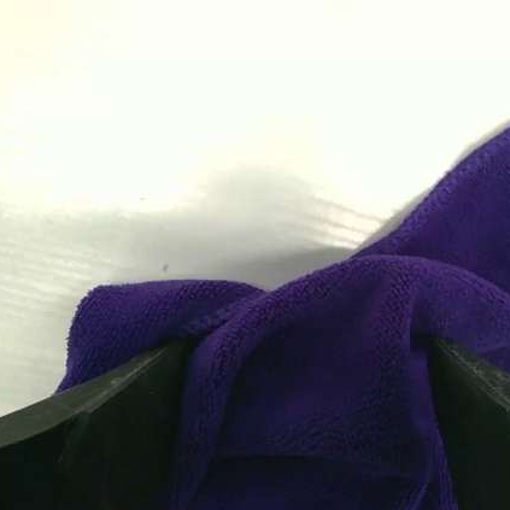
Can you tell how far the towel at (335, 398) is from the camera (metres)? Answer in a sentence.

The towel at (335, 398) sits about 0.137 m away.

The towel at (335, 398), left or right of the fingertips, and how much (metres)? Tell me briefly.

Maybe 0.008 m to the right.

